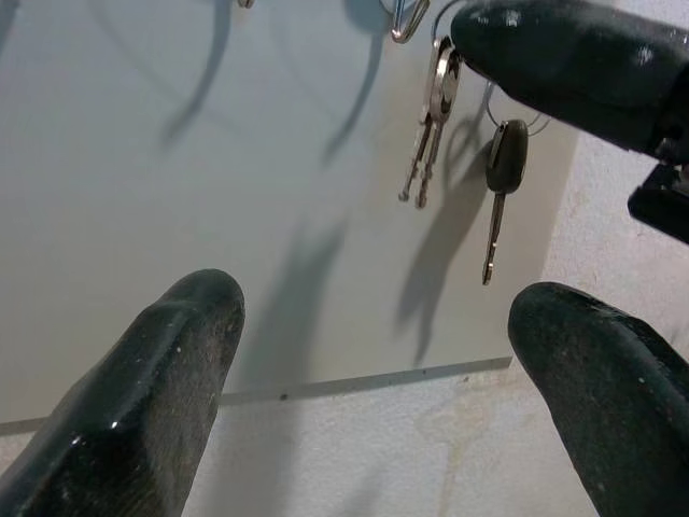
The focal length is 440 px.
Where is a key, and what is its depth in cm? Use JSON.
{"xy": [510, 140], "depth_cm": 19.6}
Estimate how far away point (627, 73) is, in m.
0.11
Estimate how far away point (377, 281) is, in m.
0.22
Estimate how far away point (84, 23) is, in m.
0.14
